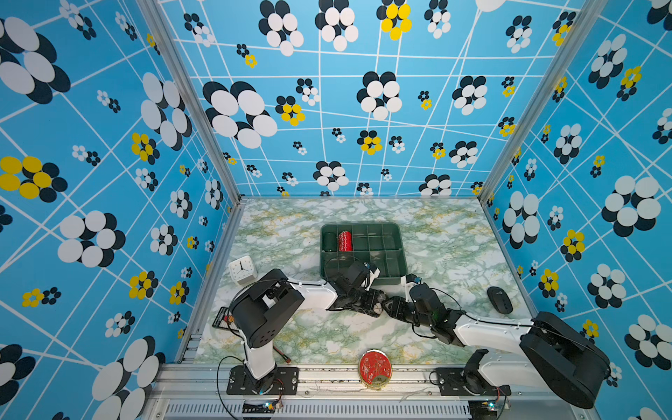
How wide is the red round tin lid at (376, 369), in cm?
9.7
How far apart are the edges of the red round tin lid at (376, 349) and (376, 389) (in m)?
0.101
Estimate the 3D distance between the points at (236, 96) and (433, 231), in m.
0.917
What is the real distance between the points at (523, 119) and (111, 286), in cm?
135.8
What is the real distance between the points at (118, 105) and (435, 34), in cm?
87.5
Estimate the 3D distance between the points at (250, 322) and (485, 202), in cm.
118.2
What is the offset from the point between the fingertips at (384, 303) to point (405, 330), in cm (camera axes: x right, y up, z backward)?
6.4, -8.0, 2.8
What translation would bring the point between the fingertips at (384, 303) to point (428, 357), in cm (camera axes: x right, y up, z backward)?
12.3, -13.9, 8.2
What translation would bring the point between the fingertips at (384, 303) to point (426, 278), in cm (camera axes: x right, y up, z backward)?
17.1, 6.5, -9.2
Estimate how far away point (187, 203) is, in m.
0.905
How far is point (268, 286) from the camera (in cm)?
51.0
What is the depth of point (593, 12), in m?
0.688
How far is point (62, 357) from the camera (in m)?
0.516
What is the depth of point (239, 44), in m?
0.787
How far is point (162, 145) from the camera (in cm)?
77.2
